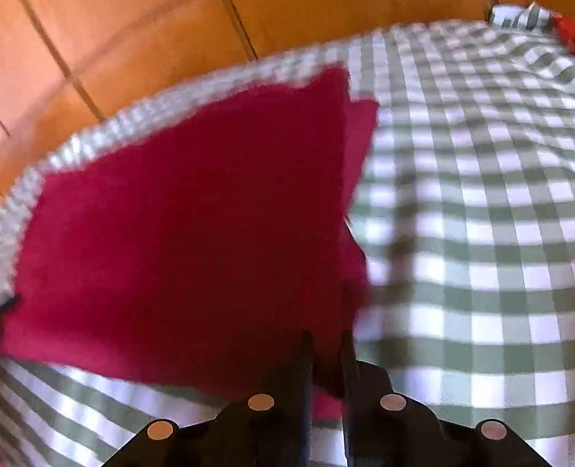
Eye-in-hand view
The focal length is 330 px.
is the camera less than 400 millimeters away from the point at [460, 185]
Yes.
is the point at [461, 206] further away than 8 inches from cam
No.
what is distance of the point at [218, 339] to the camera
14.7 centimeters.
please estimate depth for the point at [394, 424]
6.5 centimeters.
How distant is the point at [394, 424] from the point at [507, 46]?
37.6 centimeters.
